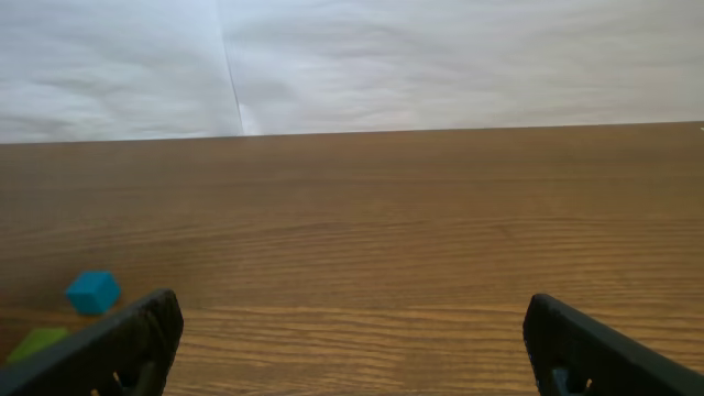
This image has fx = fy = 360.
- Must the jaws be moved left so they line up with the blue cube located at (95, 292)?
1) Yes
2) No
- 1)
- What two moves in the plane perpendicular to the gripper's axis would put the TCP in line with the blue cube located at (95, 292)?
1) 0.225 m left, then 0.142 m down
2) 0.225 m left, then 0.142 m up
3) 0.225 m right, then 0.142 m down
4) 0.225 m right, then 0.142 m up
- 1)
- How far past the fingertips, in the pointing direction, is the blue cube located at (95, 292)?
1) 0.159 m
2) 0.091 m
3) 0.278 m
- 1)
